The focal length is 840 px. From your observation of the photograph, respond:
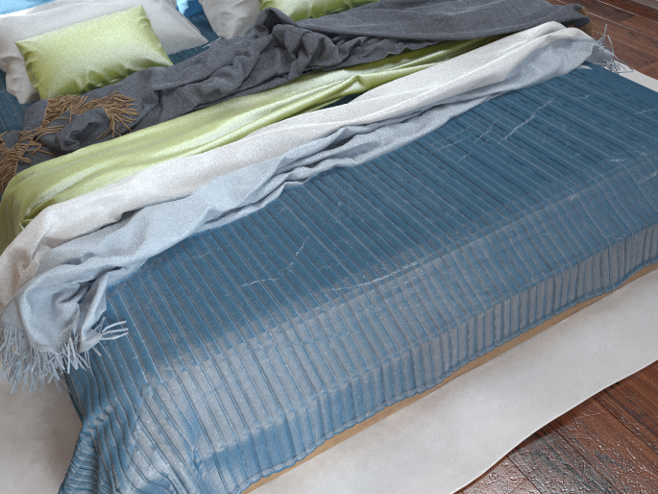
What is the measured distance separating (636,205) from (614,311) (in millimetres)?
282

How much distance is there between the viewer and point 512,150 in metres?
2.35

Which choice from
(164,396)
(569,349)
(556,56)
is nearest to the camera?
(164,396)

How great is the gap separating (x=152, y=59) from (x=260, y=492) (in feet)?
5.29

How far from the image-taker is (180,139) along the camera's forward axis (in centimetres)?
243

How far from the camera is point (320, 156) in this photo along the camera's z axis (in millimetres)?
2330

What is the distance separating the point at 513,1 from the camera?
2.85 metres

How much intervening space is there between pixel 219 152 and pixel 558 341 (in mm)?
1037

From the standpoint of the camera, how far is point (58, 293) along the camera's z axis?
2.00 meters

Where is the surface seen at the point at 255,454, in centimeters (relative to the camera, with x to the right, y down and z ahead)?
(-15, 42, 185)

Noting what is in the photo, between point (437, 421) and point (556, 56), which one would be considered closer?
point (437, 421)

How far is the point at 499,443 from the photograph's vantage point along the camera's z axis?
1955mm

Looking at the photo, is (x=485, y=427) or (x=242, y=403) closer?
(x=242, y=403)

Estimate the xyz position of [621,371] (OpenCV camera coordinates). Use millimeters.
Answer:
(698, 292, 2075)

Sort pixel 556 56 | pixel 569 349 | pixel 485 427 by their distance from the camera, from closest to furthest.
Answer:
pixel 485 427, pixel 569 349, pixel 556 56

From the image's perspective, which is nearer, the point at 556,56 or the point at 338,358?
the point at 338,358

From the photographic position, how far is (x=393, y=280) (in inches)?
78.5

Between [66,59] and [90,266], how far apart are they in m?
1.15

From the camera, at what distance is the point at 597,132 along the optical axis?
238cm

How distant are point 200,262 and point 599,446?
101 centimetres

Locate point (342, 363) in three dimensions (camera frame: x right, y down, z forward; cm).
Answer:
(3, 25, 189)

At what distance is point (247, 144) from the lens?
2371mm

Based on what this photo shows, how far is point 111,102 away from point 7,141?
36cm
